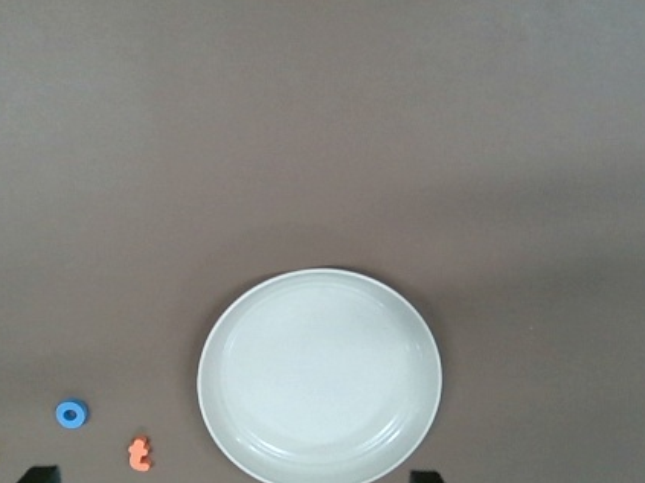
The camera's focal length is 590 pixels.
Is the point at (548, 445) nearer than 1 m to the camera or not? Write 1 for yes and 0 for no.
1
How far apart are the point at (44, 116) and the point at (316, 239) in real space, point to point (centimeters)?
22.9 cm
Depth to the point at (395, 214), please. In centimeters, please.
47.5 cm
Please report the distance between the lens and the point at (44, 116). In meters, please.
0.438 m
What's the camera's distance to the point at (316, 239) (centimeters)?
47.4 cm
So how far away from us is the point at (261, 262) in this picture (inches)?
18.7 in
